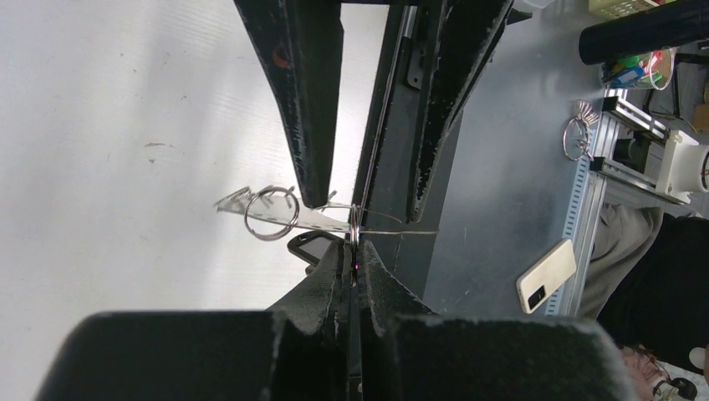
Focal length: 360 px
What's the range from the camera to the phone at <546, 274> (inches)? 27.0 inches
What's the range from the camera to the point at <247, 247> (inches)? 16.4 inches
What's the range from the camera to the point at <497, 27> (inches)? 3.4 inches
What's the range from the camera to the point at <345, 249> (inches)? 5.0 inches
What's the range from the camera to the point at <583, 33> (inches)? 26.3 inches
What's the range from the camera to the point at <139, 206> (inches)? 14.1 inches
